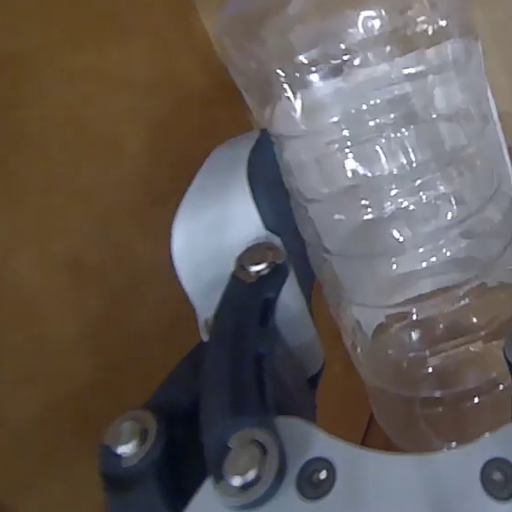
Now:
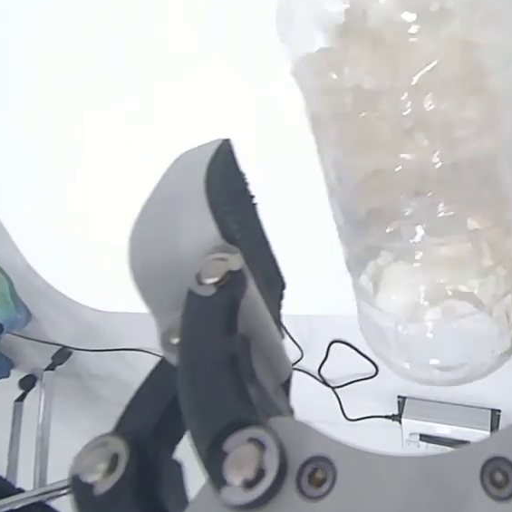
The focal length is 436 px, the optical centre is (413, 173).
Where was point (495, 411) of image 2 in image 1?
out of view
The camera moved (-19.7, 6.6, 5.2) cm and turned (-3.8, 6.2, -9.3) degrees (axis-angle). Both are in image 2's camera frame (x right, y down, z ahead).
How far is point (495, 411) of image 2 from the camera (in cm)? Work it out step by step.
Same point in image 1: out of view, so can't triangulate
Depth by eye ≈ 113.0 cm
